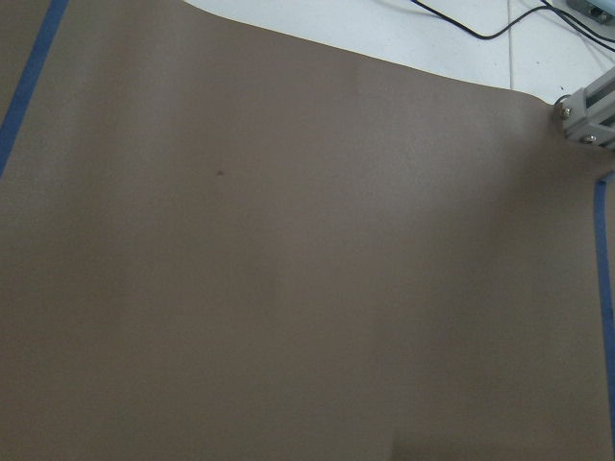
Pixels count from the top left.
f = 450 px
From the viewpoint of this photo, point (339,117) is 12 in away.
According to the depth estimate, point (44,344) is 9 in from the camera.
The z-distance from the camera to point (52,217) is 10 in.
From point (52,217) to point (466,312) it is 10 in.
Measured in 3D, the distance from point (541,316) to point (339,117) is 8 in.
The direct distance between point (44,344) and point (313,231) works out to 6 in.
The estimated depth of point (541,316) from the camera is 12 in.
